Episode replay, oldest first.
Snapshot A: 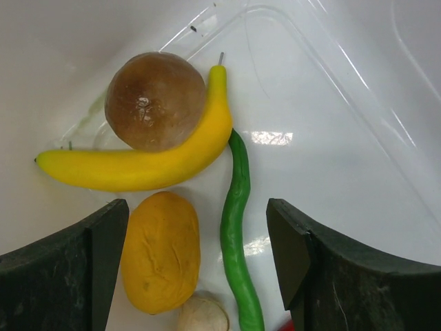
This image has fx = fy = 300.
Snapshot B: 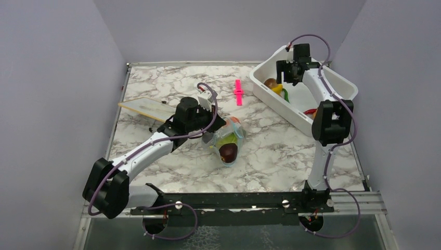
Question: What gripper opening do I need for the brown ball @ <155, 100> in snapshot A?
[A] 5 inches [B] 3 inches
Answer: [B]

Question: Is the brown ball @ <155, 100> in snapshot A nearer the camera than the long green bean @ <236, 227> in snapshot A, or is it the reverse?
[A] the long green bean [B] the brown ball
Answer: [B]

